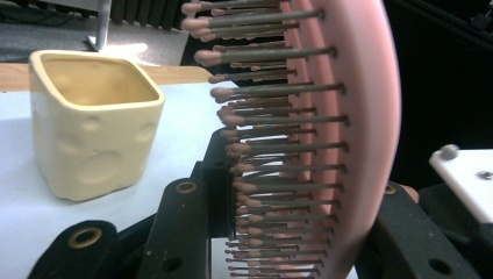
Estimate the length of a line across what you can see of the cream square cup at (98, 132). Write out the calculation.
True size: about 12.9 cm
Opposite edges: (96, 53), (100, 194)
Apparent size = sqrt((100 - 96)^2 + (194 - 53)^2) = 141 px
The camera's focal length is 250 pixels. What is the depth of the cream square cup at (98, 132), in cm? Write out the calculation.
Distance from the camera = focal length * true size / apparent size = 250 * 12.9 / 141 = 22.9 cm
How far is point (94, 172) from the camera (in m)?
0.213
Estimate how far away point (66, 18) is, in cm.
174.1
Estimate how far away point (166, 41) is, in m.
2.120
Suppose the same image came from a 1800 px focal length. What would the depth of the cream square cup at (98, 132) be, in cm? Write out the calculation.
Distance from the camera = focal length * true size / apparent size = 1800 * 12.9 / 141 = 164.7 cm
